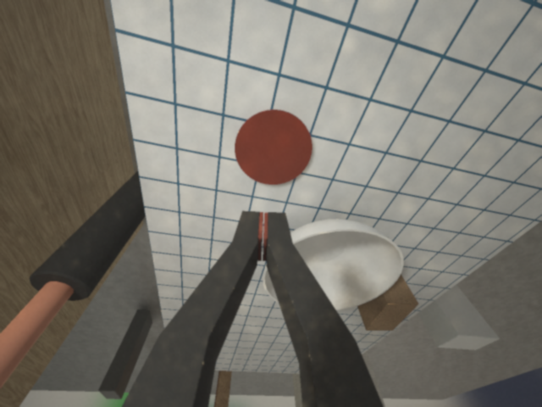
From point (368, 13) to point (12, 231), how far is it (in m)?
0.753

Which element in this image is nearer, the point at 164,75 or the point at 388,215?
the point at 164,75

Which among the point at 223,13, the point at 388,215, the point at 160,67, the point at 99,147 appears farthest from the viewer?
the point at 99,147

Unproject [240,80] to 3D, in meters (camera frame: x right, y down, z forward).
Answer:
(-0.028, -0.117, 0.197)

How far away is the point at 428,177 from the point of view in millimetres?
267

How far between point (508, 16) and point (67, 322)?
1.147 m

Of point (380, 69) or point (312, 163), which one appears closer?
point (380, 69)

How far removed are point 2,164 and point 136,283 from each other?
1.287 m

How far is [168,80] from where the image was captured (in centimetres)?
19.6

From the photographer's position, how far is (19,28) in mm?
414

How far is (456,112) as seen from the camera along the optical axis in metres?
0.219

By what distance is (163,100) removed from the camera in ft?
0.674

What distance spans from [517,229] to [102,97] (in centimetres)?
106.1

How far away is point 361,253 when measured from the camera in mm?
334

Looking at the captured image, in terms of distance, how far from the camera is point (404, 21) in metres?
0.174

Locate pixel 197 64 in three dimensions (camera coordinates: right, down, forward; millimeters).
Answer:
(-66, -126, 188)

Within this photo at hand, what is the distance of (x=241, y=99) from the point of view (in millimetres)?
207
